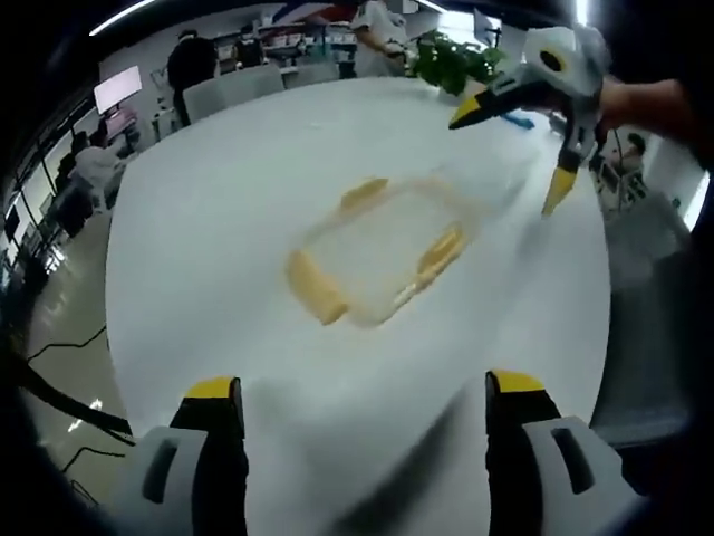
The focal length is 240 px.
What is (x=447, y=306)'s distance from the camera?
18.3cm

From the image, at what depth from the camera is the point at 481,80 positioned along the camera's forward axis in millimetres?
549

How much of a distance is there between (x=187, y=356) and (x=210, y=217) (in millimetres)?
177

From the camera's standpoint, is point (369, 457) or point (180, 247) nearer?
point (369, 457)

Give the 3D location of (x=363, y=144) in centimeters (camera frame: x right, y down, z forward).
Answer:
(-0.2, -20.7, 36.2)

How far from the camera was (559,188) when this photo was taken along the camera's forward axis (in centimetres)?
14.5

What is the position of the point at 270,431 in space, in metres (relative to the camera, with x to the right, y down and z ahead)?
(-0.062, 0.109, 0.120)

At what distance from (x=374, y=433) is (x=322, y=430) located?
0.033 meters

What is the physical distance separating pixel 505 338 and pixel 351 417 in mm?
135

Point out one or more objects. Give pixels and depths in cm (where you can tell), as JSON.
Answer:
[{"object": "round white table", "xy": [224, 201], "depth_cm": 26.5}, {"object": "clear plastic food container", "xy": [382, 252]}, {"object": "green plant", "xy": [452, 64]}]

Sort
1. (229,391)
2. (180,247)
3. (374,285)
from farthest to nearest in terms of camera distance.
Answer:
(180,247) → (374,285) → (229,391)

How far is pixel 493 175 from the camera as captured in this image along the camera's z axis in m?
0.326

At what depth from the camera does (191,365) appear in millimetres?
140

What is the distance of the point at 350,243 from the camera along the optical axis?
0.220 meters

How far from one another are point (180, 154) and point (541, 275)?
29.10 inches

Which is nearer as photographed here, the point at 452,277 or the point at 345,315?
the point at 345,315

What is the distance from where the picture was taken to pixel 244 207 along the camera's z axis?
25.6 cm

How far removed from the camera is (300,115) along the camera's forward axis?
486 mm
